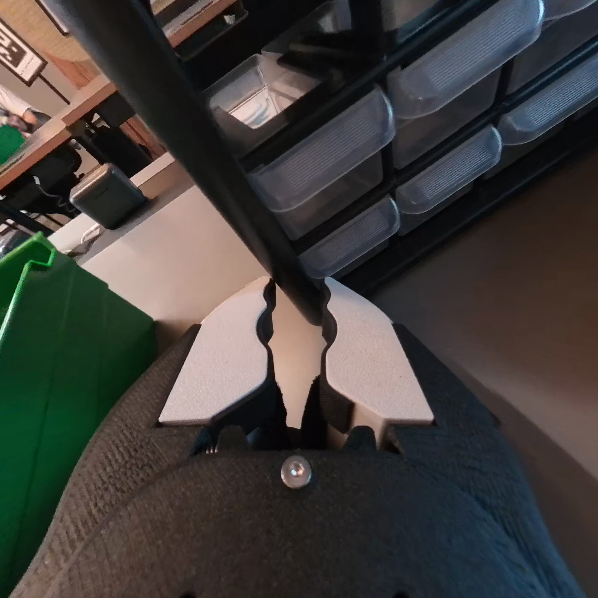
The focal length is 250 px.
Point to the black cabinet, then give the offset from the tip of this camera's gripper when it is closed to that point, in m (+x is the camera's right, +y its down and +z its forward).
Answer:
(181, 122), offset (-0.029, -0.036, -0.079)

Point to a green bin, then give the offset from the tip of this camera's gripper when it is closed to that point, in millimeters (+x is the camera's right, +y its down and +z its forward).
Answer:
(64, 356), offset (-124, 40, -10)

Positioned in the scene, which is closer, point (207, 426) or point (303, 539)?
point (303, 539)

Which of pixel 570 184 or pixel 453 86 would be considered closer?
pixel 453 86

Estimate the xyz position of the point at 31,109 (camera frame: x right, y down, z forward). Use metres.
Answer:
(-1.661, -1.176, 1.559)

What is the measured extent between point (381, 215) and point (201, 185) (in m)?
0.08

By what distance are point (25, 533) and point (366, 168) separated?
0.18 metres

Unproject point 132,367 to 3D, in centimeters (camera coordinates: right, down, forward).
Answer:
(-11.9, 4.8, 17.8)

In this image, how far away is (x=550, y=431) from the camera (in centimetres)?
10.5

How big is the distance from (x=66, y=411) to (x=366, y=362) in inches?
5.60

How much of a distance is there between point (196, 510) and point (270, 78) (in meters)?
0.21

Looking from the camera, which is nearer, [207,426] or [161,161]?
[207,426]

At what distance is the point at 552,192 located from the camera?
0.510 ft

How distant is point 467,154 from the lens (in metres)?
0.12

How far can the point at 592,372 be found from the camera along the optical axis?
109 millimetres

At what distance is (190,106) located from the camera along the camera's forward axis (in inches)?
2.49

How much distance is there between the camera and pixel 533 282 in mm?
135

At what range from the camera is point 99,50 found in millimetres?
53

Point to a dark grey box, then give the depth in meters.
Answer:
(106, 194), 0.355 meters

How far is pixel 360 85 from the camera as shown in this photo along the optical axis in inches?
3.15
